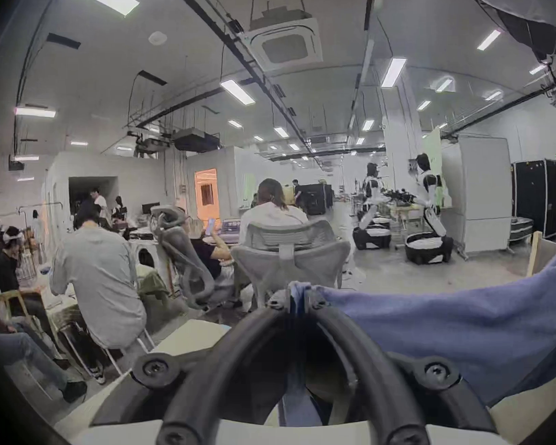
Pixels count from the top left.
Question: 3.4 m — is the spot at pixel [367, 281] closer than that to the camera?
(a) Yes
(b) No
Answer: (a) Yes

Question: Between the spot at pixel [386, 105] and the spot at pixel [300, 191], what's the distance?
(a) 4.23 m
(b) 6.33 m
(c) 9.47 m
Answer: (a) 4.23 m

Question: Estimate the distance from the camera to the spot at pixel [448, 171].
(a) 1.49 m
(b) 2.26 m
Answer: (b) 2.26 m

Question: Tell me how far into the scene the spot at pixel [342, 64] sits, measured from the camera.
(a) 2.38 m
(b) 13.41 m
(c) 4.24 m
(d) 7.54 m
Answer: (c) 4.24 m

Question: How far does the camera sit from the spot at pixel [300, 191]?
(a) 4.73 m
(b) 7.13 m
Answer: (b) 7.13 m

